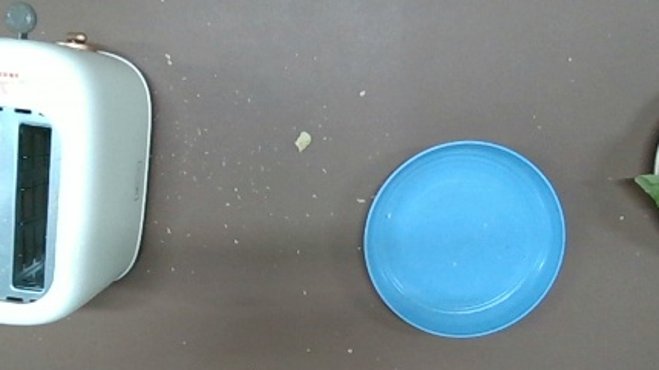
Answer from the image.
Prompt: Suppose someone pokes the blue plate at column 466, row 227 so it slides right in the picture; does it go toward the centre or away from the centre of the frame?
Response: away from the centre

Prompt: Would the blue plate at column 466, row 227 have to move leftward in the picture to reach its centre?
Response: yes

